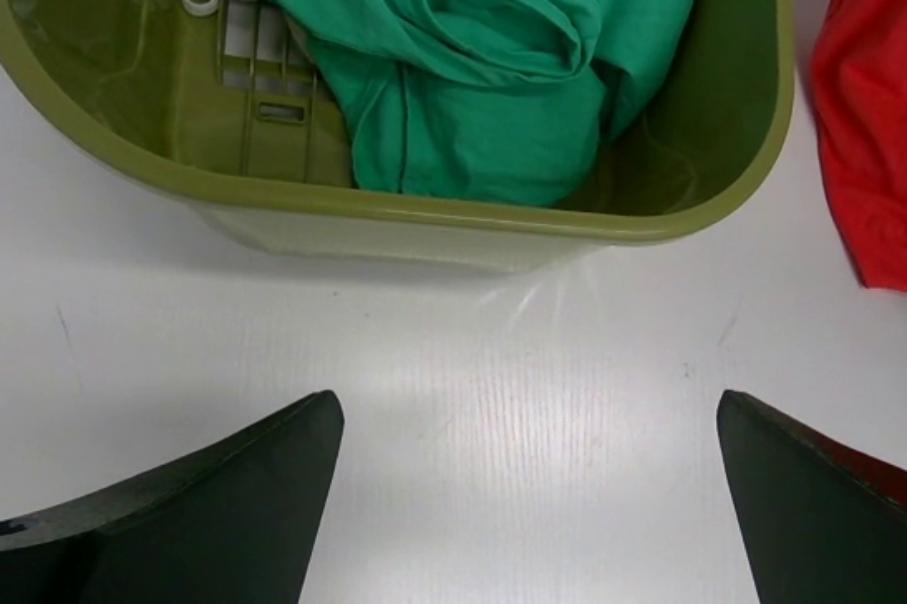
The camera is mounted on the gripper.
(1) Which way should the camera turn, right or left, for the olive laundry basket at (204, 107) to leave the frame before whatever is at the centre of the current view does?
Solution: right
(2) Suppose the olive laundry basket at (204, 107) moved straight down the image without any sideways drift. Would it end up in the left half of the frame?
Solution: yes
